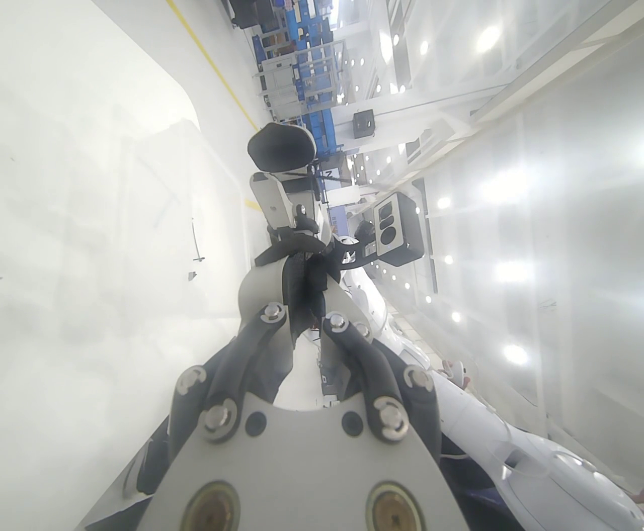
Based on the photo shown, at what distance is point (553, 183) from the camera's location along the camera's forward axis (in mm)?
4087

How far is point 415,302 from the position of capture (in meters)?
7.978

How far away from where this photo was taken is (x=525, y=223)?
4.554m

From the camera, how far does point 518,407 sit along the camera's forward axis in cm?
509.5

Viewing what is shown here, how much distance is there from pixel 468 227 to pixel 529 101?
2678mm

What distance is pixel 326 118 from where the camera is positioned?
6049 mm

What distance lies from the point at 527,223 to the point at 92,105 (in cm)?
631.8

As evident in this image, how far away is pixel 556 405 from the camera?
439.7 centimetres

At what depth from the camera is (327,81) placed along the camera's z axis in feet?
17.087

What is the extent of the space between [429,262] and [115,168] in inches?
322.58

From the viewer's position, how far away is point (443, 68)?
565.3 cm

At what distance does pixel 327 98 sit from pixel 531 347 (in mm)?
7212

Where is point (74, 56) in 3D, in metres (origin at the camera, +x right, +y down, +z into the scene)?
(-0.303, -0.267, 0.289)

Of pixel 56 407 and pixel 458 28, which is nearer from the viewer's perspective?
pixel 56 407

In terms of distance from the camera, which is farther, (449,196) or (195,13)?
(449,196)

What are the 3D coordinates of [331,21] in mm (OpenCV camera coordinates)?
(541, -5959, 5531)

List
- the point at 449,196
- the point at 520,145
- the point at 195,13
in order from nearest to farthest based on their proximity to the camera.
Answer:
the point at 195,13
the point at 520,145
the point at 449,196

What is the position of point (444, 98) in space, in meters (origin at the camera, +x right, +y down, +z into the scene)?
(3.546, -4.359, 5.936)

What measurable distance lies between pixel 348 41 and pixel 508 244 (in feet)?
20.687

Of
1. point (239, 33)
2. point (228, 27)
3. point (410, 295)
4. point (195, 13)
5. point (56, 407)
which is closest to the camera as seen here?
point (56, 407)

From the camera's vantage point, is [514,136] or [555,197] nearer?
[555,197]

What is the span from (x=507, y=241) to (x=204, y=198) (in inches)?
249.34

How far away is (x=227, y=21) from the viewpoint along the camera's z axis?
10.253 ft
